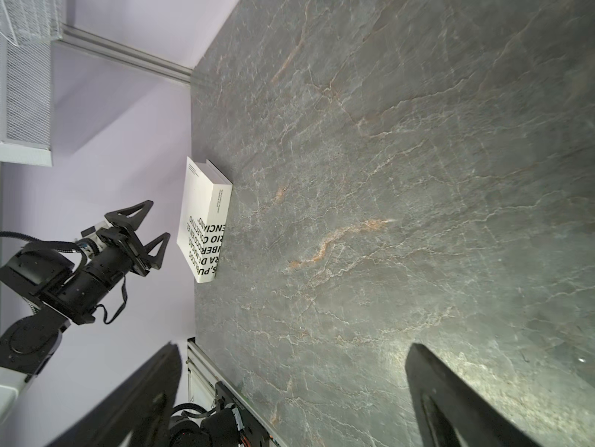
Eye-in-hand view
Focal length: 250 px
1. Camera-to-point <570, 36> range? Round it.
15 centimeters.
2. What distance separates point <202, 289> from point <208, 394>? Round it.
23 centimeters.
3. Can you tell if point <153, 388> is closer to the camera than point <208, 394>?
Yes.
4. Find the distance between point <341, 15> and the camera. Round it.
28 centimeters.
